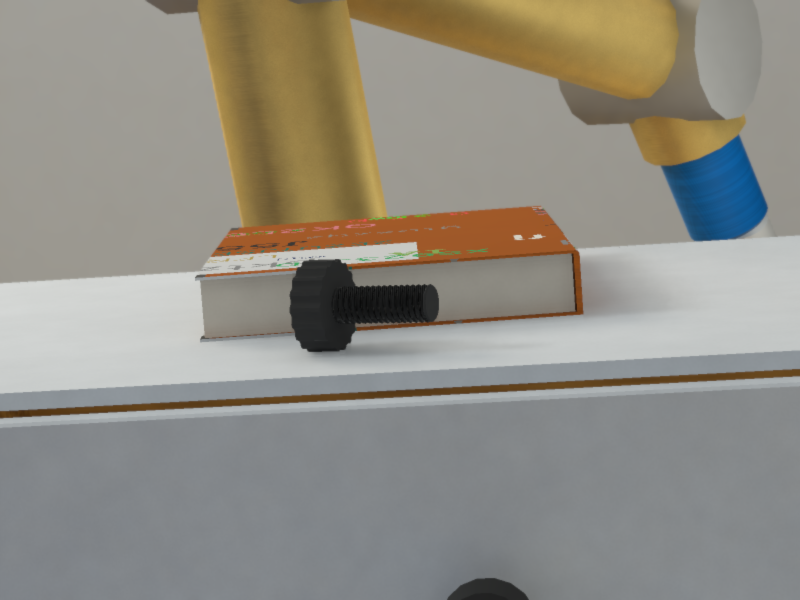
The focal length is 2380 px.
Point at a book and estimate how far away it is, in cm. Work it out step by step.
Position in the image: (397, 250)
Endpoints: (201, 286), (579, 258)
Apparent size = sqrt((579 - 201)^2 + (286 - 258)^2) = 379 px
Physical size: about 12.5 cm
Distance = focal length * physical size / apparent size = 2380 * 12.5 / 379 = 78.5 cm
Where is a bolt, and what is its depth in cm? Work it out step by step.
Position in the image: (346, 304)
Endpoints: (290, 305), (438, 305)
Apparent size = 438 - 290 = 148 px
Physical size: about 4.6 cm
Distance = focal length * physical size / apparent size = 2380 * 4.6 / 148 = 74.0 cm
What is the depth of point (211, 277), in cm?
78.4
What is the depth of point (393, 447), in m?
0.681
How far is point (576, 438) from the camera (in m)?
0.674
